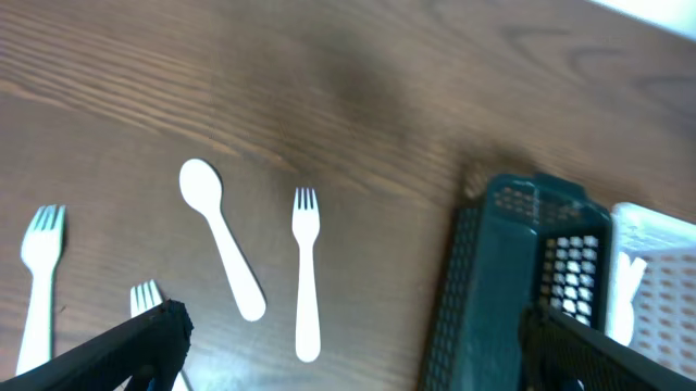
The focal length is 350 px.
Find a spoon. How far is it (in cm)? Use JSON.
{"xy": [199, 179], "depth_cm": 33.3}
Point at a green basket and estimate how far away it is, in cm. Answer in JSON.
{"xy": [530, 253], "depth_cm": 38.3}
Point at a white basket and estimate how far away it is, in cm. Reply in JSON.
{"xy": [654, 237], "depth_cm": 35.9}
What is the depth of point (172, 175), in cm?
32.9
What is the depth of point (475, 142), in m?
0.400
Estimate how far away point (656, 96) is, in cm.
46.7
